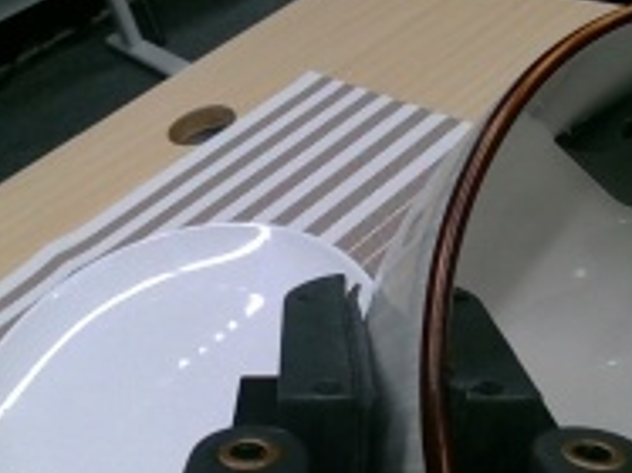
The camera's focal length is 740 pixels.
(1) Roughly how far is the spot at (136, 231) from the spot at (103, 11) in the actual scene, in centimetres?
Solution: 216.9 cm
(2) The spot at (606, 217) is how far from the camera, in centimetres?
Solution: 13.2 cm
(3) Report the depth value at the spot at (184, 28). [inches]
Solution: 89.8 in
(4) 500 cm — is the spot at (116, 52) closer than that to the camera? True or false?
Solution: true
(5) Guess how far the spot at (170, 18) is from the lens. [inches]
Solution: 93.0 in
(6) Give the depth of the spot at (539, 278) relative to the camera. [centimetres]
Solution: 13.4 cm
